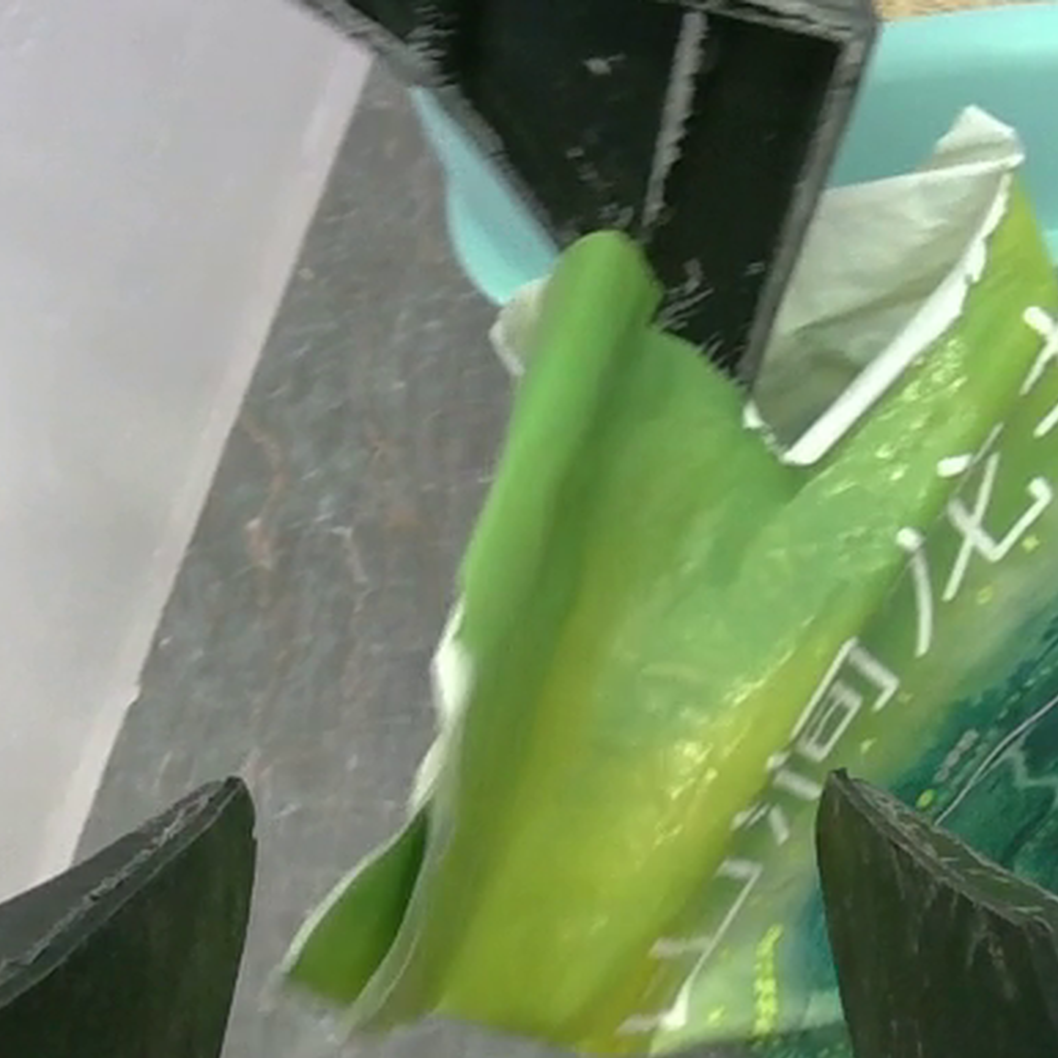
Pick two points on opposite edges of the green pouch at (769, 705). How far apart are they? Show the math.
Physical span ≈ 19.6 cm
Edge pixels: (654, 1054), (963, 117)
Apparent span = √((963 - 654)² + (1054 - 117)²) = 987 px
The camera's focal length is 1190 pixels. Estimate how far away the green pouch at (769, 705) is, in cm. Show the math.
Distance from the camera = focal length · physical span / apparent span = 1190 · 19.6 / 987 = 23.6 cm
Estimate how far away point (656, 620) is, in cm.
20.9
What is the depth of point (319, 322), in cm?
65.1
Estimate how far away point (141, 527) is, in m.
0.633
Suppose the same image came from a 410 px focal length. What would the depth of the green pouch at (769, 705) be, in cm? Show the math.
Distance from the camera = focal length · physical span / apparent span = 410 · 19.6 / 987 = 8.1 cm
